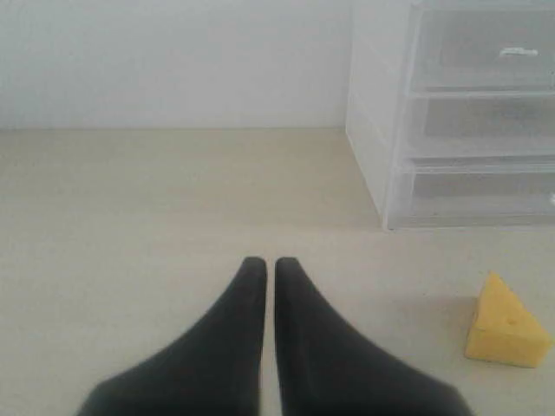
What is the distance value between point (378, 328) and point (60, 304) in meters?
0.274

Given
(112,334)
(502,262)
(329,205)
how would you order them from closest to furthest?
(112,334) → (502,262) → (329,205)

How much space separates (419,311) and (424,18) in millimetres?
244

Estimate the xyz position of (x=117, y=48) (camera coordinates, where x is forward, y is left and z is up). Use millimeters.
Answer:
(632, 232, 207)

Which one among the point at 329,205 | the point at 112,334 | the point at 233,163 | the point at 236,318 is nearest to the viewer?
the point at 236,318

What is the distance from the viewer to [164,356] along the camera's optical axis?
0.066 meters

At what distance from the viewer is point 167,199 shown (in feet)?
1.719

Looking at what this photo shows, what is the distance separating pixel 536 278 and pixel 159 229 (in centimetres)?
37.6

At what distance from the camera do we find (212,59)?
0.641 meters

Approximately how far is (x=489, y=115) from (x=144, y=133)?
0.512 metres

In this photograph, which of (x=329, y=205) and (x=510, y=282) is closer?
(x=510, y=282)

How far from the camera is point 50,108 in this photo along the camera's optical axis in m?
0.678

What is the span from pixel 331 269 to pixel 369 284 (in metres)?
0.039

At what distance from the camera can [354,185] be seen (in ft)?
1.782

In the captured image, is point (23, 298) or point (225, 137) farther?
point (225, 137)

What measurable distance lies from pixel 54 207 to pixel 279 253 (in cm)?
28.6

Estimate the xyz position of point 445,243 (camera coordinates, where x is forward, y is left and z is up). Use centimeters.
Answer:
(43.9, -17.3, -5.6)

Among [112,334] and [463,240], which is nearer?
[112,334]

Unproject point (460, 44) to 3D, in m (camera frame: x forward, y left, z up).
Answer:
(0.370, -0.158, 0.124)

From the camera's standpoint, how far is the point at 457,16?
0.356 meters

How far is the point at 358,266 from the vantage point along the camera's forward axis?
1.349ft

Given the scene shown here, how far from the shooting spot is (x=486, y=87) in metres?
0.390

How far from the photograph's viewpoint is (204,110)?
26.86 inches
